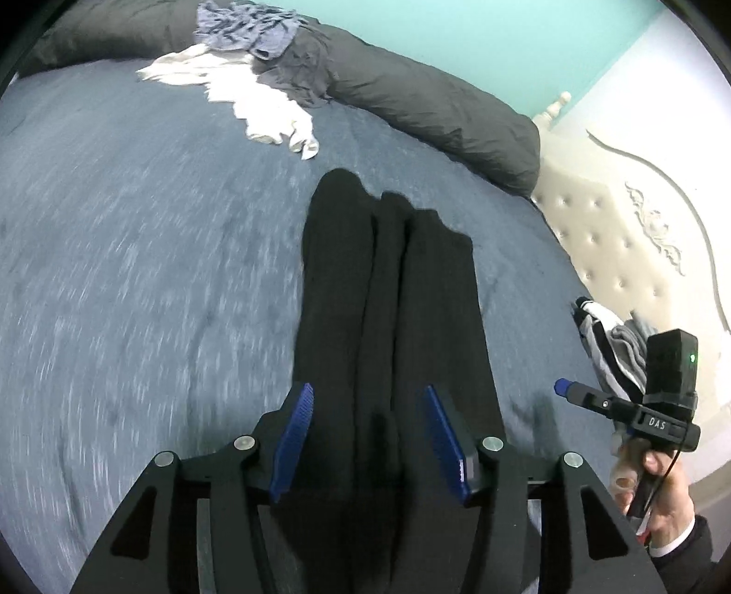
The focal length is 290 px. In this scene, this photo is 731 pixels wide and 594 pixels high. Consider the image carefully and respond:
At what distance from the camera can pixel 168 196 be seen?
0.705 ft

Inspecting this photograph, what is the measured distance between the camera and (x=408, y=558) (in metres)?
0.119

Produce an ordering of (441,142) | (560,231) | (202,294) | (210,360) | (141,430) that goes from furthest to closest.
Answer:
(560,231) → (441,142) → (202,294) → (210,360) → (141,430)

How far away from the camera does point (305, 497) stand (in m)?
0.124

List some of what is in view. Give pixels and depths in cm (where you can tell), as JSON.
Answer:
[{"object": "rolled dark grey duvet", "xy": [436, 107], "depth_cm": 66.2}, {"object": "tufted headboard", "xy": [613, 237]}, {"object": "black garment", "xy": [390, 297], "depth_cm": 22.1}, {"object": "blue bedspread", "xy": [135, 274], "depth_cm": 16.4}]

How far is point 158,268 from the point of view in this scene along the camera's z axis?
0.178 metres

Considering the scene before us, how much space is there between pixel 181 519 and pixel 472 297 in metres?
0.306

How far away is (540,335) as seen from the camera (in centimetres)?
45.4

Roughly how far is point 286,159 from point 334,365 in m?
0.304

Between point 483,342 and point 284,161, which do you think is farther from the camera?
point 284,161

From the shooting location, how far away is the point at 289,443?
7.9cm

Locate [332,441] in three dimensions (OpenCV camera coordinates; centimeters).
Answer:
(-1.9, 8.1, 14.7)

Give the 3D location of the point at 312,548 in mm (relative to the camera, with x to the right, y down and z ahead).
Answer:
(-30, 136, 109)

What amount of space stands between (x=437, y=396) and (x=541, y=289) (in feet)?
2.011

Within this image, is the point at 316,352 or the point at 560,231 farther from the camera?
the point at 560,231

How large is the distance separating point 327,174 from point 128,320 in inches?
10.05

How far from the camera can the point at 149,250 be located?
18.0 centimetres

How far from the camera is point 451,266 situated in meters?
0.282
